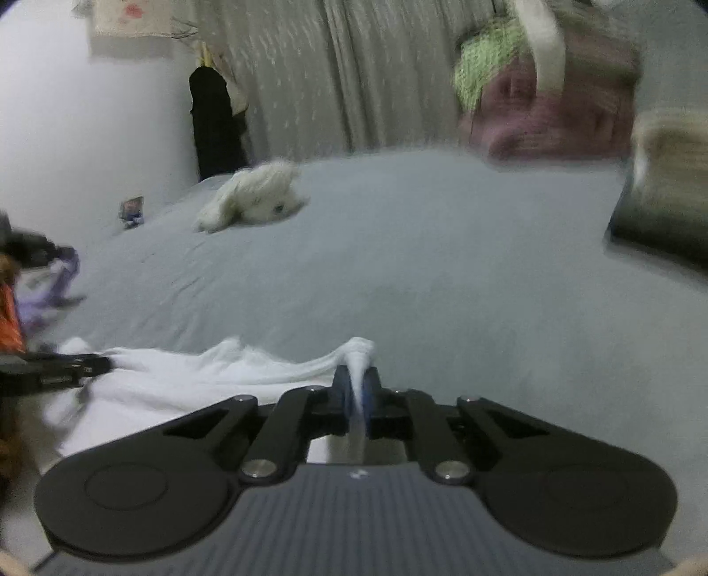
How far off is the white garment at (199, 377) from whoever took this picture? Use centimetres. 21.1 centimetres
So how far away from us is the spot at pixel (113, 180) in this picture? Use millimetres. 1574 millimetres
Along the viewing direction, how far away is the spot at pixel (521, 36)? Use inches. 25.4 inches
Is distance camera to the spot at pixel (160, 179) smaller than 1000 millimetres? no
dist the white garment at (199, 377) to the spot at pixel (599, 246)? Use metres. 0.438 metres
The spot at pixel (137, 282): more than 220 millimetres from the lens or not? yes
